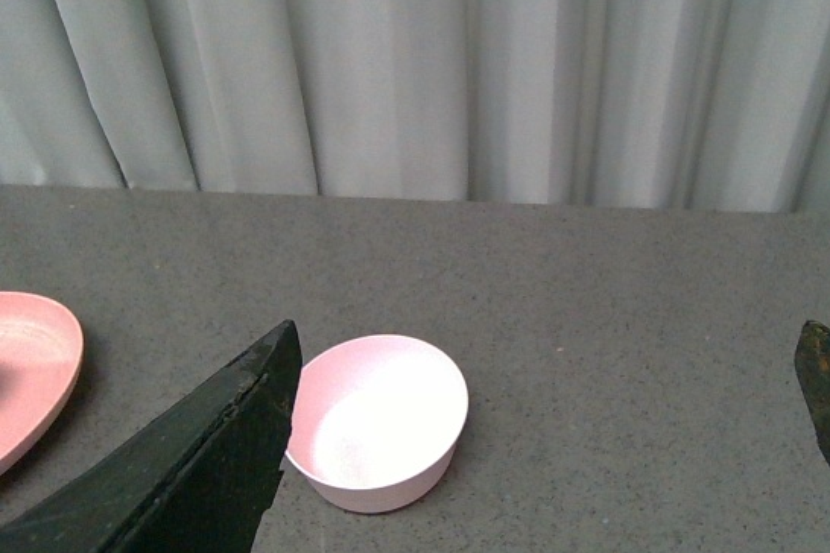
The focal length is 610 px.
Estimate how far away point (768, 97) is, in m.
0.641
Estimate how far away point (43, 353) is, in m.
0.474
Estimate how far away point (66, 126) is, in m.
0.671
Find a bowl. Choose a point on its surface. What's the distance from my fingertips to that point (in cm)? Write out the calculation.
Where the fingertips would meet: at (534, 336), depth ≈ 10.0 cm
Bowl: at (383, 398), depth ≈ 44.9 cm
Ahead = object depth − fingertip depth = 44.9 − 10.0 = 34.9 cm
Right of the fingertips ≈ -8.4 cm
Down from the fingertips ≈ 12.5 cm
Straight-line distance = √(ahead² + right² + down²) = √(34.9² + (-8.4)² + 12.5²) = 38.0 cm
